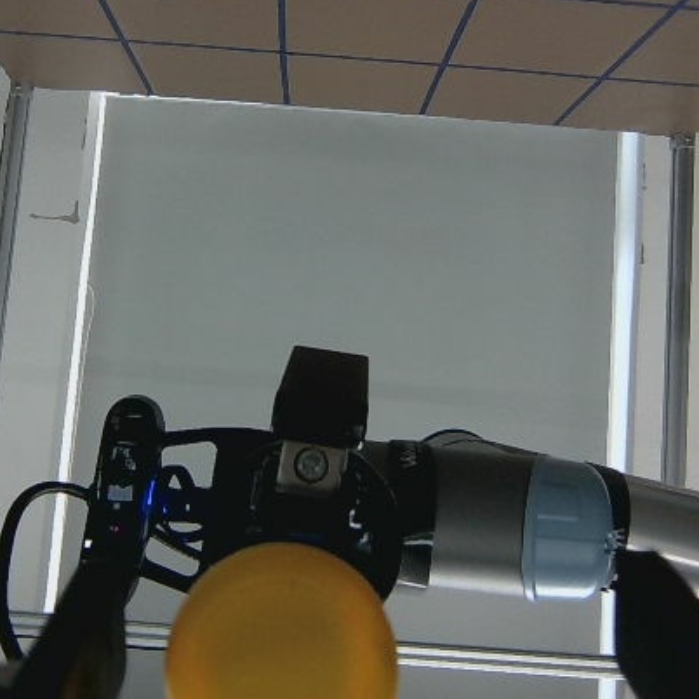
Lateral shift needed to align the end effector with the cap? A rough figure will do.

Left 2 centimetres

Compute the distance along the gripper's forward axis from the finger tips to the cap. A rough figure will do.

10 centimetres

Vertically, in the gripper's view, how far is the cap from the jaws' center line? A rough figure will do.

Down 6 centimetres

